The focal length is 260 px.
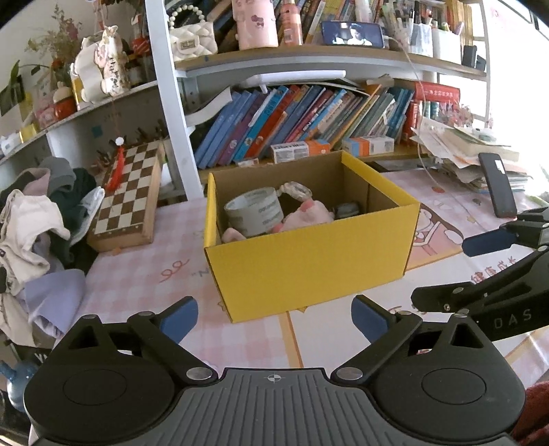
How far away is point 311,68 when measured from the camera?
654 millimetres

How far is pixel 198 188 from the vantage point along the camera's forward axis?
59.2 cm

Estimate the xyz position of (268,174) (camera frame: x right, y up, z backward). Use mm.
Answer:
(-12, 104, -424)

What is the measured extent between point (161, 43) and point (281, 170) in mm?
388

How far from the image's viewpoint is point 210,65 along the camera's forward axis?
49.5 cm

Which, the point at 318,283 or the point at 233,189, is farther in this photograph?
the point at 233,189

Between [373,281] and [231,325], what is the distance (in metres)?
0.19

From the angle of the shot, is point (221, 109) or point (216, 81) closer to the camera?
point (221, 109)

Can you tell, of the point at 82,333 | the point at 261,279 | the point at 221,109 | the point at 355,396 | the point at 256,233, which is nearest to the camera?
the point at 355,396

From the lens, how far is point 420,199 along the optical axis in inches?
19.53

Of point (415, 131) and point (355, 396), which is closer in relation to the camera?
point (355, 396)

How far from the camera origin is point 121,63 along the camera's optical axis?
16.42 inches

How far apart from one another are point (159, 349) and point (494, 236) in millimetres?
245

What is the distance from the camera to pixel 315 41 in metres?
0.49

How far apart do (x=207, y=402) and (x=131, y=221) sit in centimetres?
47.6

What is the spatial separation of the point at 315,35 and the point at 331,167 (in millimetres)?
378

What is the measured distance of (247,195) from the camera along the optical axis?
16.35 inches

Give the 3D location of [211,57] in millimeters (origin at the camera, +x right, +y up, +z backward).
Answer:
(-136, 385, -439)

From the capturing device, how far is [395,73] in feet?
2.26

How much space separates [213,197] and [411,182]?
487mm

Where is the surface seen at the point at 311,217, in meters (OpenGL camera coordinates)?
(0.047, 0.025, -0.336)

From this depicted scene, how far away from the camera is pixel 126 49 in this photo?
44.2cm

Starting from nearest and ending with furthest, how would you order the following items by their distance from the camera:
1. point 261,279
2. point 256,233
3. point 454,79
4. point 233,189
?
1. point 261,279
2. point 256,233
3. point 233,189
4. point 454,79
